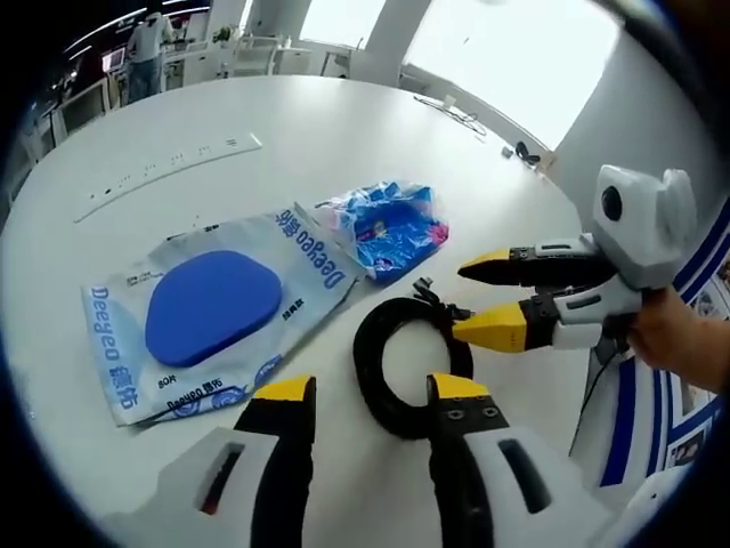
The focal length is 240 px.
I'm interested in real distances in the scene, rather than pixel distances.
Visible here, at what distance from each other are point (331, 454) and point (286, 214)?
0.636 ft

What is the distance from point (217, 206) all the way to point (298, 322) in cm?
15.1

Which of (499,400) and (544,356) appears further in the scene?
(544,356)

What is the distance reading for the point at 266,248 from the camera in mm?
181

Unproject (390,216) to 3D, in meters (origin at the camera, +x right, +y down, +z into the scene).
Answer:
(0.019, -0.056, 0.239)

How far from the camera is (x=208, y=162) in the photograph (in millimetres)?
230

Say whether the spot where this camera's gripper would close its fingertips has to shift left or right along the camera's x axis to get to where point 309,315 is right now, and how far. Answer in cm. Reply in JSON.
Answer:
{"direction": "left", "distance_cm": 4.0}

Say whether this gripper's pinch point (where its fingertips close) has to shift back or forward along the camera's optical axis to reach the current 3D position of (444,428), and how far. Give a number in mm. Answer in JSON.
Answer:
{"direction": "back", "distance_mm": 58}

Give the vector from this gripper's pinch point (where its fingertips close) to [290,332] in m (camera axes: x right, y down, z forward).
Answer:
(-0.051, -0.010, 0.024)

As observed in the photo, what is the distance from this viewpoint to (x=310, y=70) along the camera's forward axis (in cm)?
219.3

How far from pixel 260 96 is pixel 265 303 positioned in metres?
0.551

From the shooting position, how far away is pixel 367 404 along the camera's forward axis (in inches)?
5.65

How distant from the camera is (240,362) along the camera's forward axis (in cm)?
12.9

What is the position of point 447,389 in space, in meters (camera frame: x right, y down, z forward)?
(0.033, 0.051, 0.091)

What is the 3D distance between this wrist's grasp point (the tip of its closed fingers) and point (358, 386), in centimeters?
3.9

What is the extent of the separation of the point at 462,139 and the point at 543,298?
2.450ft

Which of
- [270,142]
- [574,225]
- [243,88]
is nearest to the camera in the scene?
[270,142]

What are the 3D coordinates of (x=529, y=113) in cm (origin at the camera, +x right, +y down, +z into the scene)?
(132.6, -132.2, 135.3)

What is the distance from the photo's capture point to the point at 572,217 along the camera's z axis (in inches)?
30.89

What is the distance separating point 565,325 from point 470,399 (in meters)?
0.076

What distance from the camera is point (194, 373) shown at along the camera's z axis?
111 millimetres

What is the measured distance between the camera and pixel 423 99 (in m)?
1.033

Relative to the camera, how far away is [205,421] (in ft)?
0.327

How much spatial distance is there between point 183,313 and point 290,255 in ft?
0.318

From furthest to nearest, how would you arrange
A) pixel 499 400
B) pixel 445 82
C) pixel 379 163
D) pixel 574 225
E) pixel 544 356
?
pixel 445 82
pixel 574 225
pixel 379 163
pixel 544 356
pixel 499 400

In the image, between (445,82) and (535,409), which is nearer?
(535,409)

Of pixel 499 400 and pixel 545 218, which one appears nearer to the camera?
pixel 499 400
